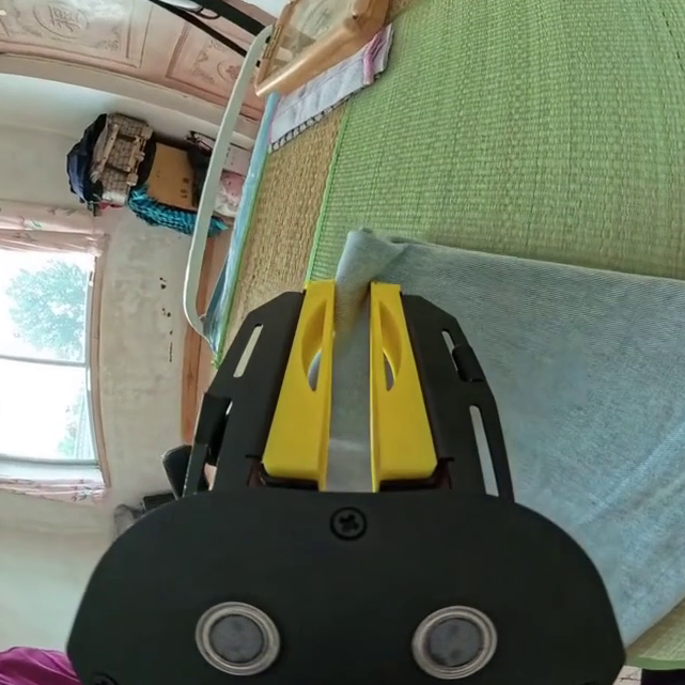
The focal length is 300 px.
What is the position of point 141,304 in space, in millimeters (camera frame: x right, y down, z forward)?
(-2379, -381, 3119)

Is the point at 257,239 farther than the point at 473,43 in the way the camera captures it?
Yes

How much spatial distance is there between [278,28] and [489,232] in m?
0.95

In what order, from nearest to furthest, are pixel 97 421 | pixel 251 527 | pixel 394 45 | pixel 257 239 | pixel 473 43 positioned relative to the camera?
pixel 251 527 → pixel 473 43 → pixel 394 45 → pixel 257 239 → pixel 97 421

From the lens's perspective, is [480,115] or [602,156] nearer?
[602,156]

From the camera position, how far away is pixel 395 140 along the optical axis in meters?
0.40

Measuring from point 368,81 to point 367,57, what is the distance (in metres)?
0.06

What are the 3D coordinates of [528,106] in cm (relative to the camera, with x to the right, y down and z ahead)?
(22.2, -27.1, 24.3)

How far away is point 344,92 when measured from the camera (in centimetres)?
47.0

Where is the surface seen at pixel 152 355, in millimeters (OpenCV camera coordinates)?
(-2343, 221, 3345)

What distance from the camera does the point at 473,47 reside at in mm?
274

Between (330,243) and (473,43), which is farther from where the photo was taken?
(330,243)

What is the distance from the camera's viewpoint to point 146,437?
11.455 feet

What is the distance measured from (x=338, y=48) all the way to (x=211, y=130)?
211.0 centimetres

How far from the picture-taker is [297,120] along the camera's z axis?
60.1 cm

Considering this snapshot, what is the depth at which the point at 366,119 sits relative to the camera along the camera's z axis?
0.45 m

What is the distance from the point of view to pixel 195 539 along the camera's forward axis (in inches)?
1.87

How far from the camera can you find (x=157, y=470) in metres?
3.62

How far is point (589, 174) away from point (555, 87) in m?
0.12

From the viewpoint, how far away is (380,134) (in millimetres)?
422

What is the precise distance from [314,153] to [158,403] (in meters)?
3.96

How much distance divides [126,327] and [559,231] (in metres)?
3.98

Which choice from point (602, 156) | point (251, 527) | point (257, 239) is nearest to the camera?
point (251, 527)
